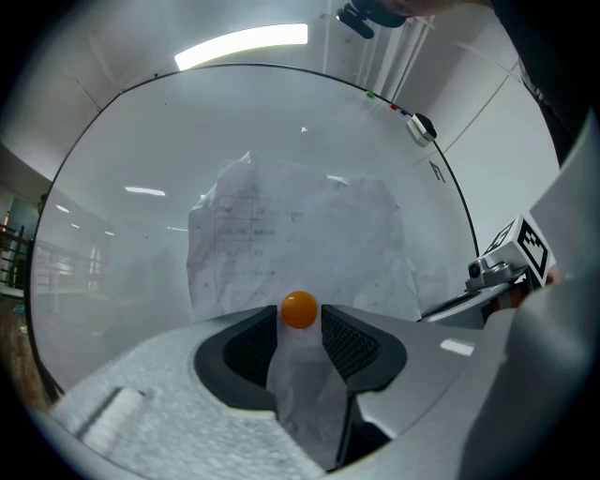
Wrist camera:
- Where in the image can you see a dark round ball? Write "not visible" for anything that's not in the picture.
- not visible
